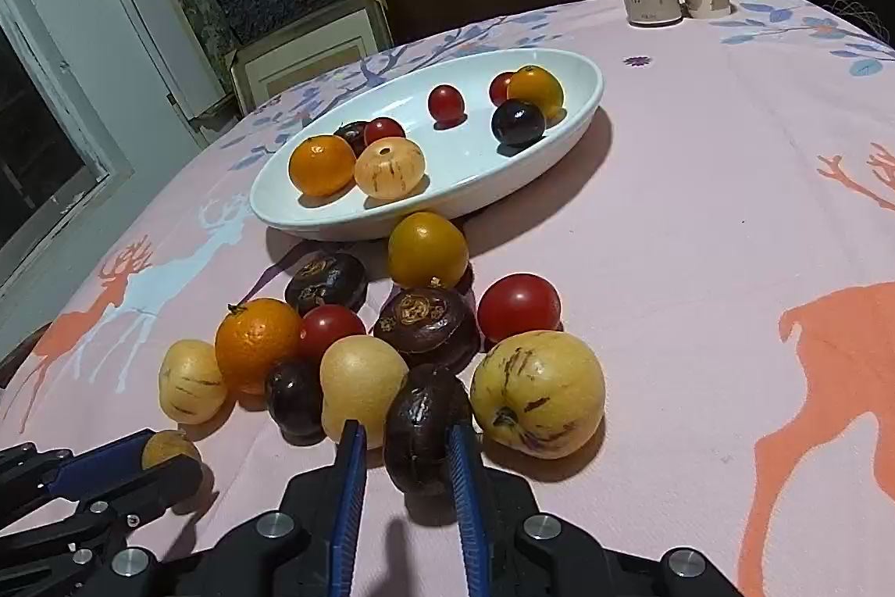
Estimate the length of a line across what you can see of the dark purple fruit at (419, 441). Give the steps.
Actual size ≈ 3.9 cm
Opposite edges: (403, 492), (444, 368)
Apparent size = √((444 − 403)² + (492 − 368)²) = 131 px
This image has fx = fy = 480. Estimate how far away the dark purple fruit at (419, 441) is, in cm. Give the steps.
Depth = focal length × actual size ÷ apparent size = 480 × 3.9 ÷ 131 = 14.3 cm
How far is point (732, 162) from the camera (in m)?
0.208
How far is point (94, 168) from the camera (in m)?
1.260
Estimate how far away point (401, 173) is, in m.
0.269
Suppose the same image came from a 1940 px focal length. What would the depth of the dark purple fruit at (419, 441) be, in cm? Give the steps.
Depth = focal length × actual size ÷ apparent size = 1940 × 3.9 ÷ 131 = 57.8 cm
